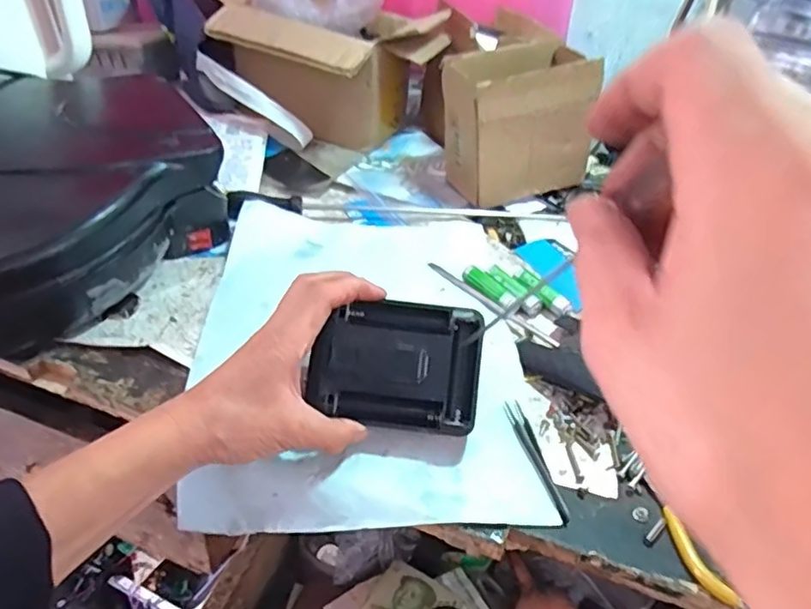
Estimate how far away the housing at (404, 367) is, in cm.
40.6
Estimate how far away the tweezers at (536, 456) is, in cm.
41.7
